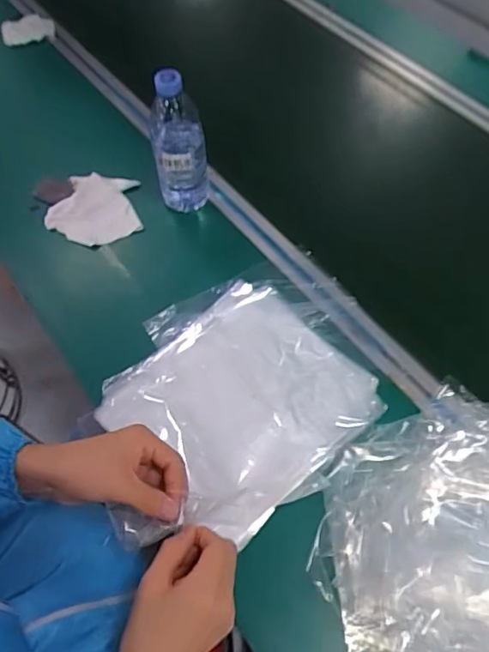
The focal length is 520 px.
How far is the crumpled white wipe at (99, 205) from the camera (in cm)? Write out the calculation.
Endpoints: (44, 224), (142, 224)
Real size ≈ 14.3 cm
Size in the image = 142 - 44 = 98 px
Distance = focal length * real size / size in the image = 520 * 14.3 / 98 = 75.9 cm
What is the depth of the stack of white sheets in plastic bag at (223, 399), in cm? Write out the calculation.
Endpoints: (150, 318), (318, 470)
Real size ≈ 26.4 cm
Size in the image = sqrt((318 - 150)^2 + (470 - 318)^2) = 227 px
Distance = focal length * real size / size in the image = 520 * 26.4 / 227 = 60.5 cm
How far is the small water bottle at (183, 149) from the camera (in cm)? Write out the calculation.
Endpoints: (165, 68), (190, 212)
Real size ≈ 19.3 cm
Size in the image = sqrt((190 - 165)^2 + (212 - 68)^2) = 146 px
Distance = focal length * real size / size in the image = 520 * 19.3 / 146 = 68.7 cm
